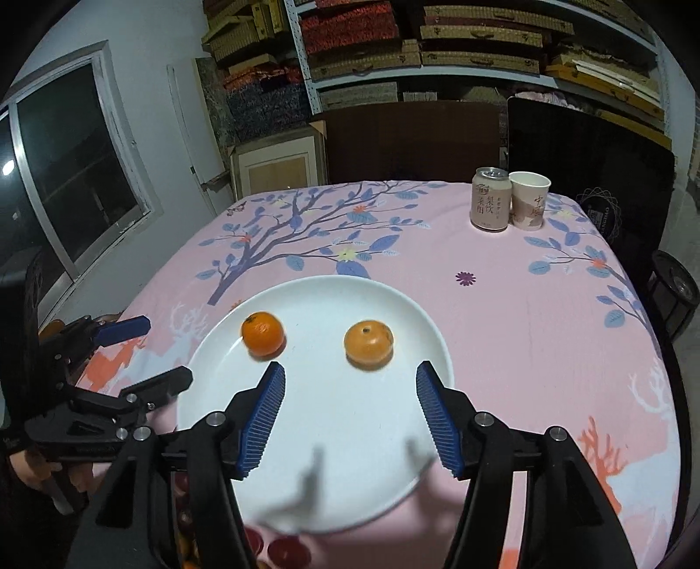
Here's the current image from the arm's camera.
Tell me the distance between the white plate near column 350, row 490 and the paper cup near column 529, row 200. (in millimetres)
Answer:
Roughly 431mm
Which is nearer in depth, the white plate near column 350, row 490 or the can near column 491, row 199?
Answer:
The white plate
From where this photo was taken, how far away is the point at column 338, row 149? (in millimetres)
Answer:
Roughly 1205mm
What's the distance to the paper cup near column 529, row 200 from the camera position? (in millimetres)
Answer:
Roughly 327mm
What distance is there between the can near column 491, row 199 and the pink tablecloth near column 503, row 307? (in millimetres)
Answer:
Roughly 176mm
